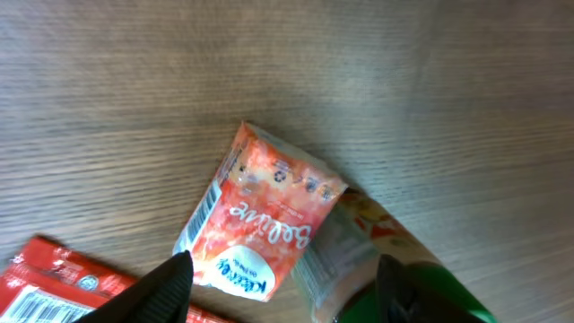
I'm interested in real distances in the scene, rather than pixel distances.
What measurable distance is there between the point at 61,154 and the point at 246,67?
0.272 ft

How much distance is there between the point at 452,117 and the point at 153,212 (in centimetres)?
17.4

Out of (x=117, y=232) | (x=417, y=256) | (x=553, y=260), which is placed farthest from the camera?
(x=553, y=260)

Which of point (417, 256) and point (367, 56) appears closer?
point (417, 256)

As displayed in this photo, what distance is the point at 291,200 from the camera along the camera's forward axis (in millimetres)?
117

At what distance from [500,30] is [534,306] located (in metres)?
0.345

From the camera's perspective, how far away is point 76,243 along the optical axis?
13.4cm

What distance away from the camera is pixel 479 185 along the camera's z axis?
0.209 m

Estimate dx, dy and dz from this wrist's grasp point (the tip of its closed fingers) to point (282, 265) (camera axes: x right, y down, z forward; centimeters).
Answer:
(0.0, 1.0, 3.1)

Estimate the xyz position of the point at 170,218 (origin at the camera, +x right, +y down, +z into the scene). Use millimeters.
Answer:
(-56, 29, 143)

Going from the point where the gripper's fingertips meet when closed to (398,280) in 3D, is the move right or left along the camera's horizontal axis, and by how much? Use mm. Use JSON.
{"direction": "right", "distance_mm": 31}

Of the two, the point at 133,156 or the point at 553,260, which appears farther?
the point at 553,260

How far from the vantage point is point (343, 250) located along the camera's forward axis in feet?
0.414

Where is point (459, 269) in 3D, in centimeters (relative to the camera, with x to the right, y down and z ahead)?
(15.2, 9.4, 25.0)

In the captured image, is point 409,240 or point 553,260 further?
point 553,260

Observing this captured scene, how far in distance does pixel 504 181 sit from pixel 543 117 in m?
0.050

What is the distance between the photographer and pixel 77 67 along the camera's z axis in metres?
0.105

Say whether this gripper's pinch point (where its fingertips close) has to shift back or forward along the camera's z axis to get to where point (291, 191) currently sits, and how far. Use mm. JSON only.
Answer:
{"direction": "forward", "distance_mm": 21}

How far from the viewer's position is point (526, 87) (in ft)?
0.595

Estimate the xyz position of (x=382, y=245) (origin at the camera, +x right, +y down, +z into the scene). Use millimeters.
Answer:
(41, 35, 121)

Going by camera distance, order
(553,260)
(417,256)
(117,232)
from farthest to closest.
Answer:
(553,260)
(117,232)
(417,256)

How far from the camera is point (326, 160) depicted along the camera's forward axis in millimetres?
158

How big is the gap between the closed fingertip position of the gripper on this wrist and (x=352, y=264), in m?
0.037

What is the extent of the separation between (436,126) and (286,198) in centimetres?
11.1

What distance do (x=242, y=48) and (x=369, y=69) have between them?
0.064m

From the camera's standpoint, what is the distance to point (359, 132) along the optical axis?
0.156m

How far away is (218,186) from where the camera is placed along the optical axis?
12.1 cm
